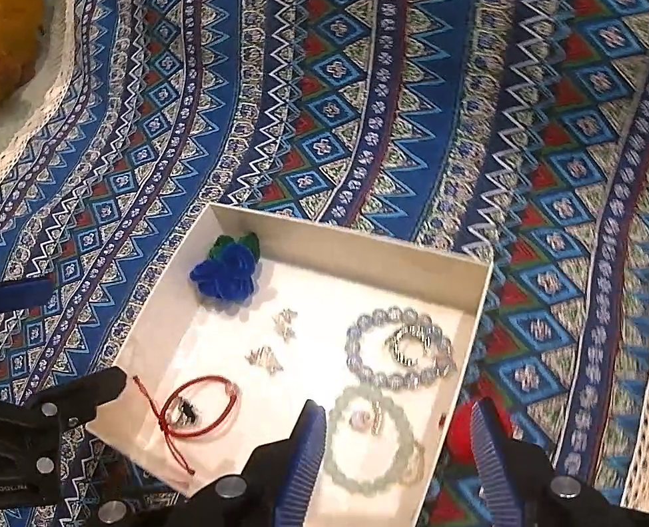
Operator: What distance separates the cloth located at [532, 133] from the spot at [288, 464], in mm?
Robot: 291
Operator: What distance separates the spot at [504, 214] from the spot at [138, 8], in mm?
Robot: 450
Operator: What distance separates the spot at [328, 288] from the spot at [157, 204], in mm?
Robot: 210
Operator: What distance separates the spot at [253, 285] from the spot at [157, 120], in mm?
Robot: 260
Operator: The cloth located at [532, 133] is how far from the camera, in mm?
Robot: 274
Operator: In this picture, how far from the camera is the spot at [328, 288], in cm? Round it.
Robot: 28
